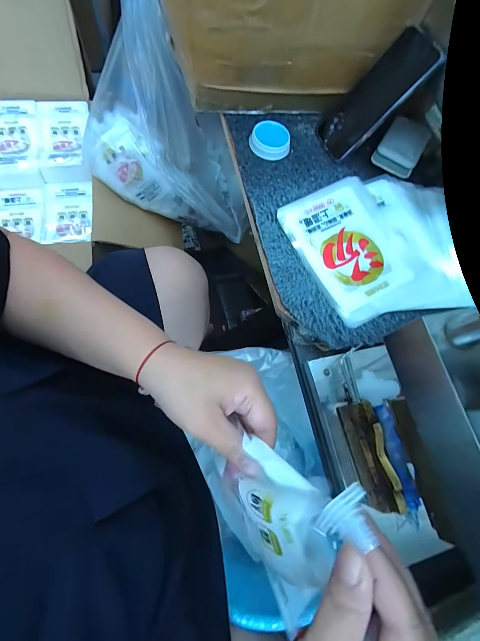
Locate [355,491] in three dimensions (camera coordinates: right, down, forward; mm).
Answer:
(70, 103, 178)

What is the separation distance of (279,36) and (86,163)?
51.4 centimetres

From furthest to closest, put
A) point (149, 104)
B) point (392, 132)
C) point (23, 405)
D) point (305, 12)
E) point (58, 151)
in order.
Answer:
point (58, 151) > point (149, 104) > point (392, 132) > point (305, 12) > point (23, 405)

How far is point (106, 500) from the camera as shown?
274 millimetres

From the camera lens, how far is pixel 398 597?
0.482ft

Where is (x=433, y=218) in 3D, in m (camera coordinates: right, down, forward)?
(0.275, -0.145, 0.417)

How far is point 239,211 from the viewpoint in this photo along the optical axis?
636 mm

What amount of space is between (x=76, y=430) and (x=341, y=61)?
566mm

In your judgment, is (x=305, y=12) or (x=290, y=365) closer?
(x=305, y=12)

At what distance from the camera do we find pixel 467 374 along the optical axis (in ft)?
0.604

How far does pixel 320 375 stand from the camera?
34.8 cm

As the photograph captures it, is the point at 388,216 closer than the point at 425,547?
No

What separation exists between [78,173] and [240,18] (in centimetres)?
56.6

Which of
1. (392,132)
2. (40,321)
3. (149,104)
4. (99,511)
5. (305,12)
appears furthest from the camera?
(149,104)

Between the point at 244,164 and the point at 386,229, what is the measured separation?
22.4cm

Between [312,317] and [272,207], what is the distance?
0.556ft

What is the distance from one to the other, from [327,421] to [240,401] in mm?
150

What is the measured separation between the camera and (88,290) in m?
0.304

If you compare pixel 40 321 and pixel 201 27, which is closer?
pixel 40 321

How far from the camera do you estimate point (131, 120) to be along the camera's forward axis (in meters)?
0.582

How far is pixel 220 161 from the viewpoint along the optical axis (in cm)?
70.1

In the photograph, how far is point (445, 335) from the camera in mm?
189

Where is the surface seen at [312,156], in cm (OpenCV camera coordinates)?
(11.2, -25.4, 45.6)
